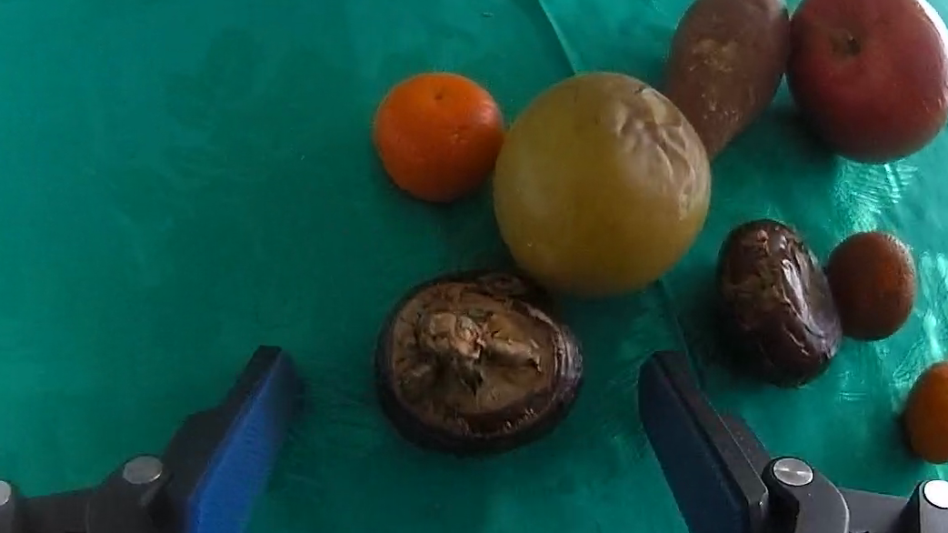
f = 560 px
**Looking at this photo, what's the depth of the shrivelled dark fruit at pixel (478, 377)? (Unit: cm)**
10.1

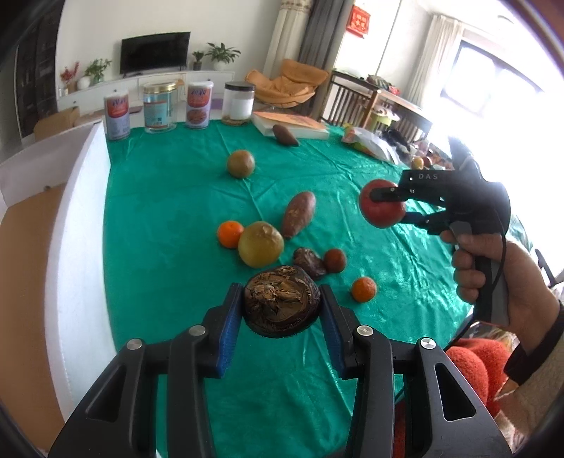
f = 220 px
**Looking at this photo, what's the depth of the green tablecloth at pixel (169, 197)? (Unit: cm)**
29.9

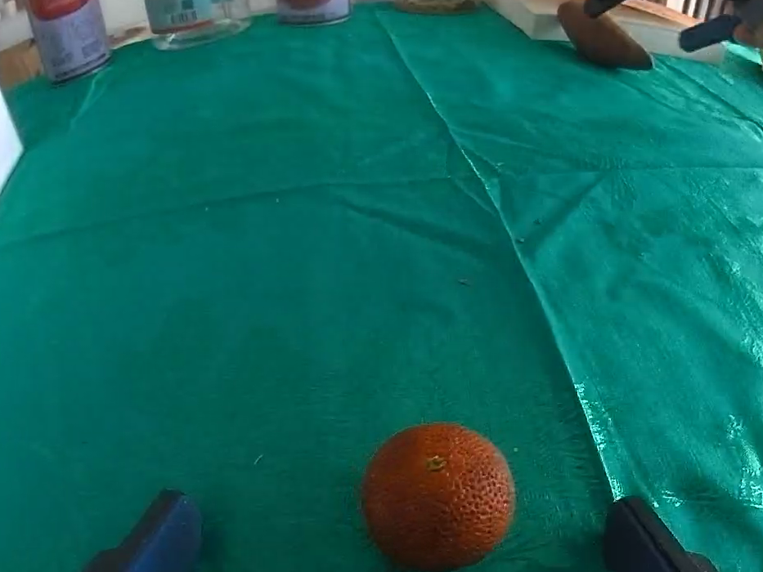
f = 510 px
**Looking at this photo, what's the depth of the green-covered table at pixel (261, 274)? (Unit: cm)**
16.2

